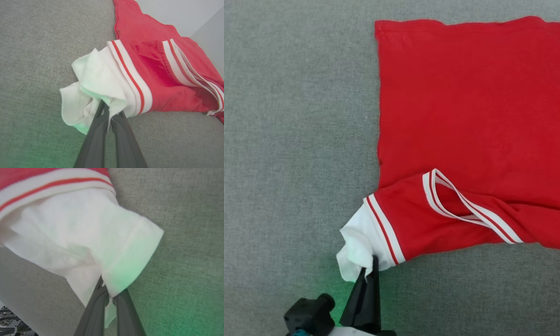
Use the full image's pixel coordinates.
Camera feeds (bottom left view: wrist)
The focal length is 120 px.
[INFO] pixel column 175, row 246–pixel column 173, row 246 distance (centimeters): 0.1
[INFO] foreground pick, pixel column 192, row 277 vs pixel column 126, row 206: pixel column 192, row 277
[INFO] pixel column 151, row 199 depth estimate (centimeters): 10.8
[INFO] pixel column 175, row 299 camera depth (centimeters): 9.7
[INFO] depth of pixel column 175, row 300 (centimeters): 9.7
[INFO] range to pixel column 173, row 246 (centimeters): 10.0
